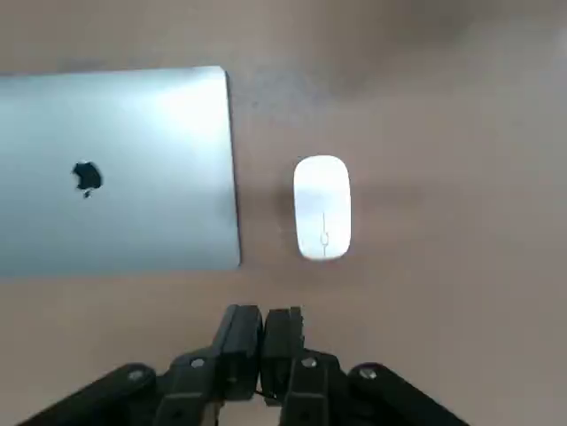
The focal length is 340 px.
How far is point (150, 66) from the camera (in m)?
0.34
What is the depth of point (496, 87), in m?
0.35
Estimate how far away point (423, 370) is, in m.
0.42
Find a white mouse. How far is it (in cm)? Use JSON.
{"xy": [322, 186], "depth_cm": 36.1}
